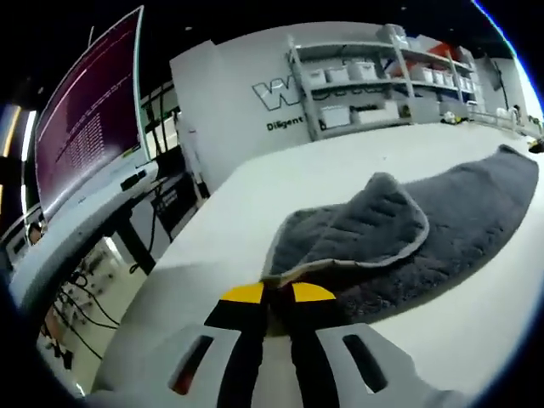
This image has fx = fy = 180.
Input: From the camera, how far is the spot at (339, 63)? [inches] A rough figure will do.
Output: Depth: 80 inches.
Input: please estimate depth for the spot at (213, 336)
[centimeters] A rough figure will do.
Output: The camera is 6 centimeters from the spot at (213, 336).
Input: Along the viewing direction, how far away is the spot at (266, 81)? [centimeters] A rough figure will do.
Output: I'd estimate 217 centimeters.
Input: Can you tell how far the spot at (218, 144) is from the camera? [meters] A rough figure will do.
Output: Around 2.41 meters.
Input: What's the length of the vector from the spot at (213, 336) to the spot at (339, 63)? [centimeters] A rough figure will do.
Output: Somewhere around 312 centimeters.
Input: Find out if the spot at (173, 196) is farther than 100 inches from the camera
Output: no
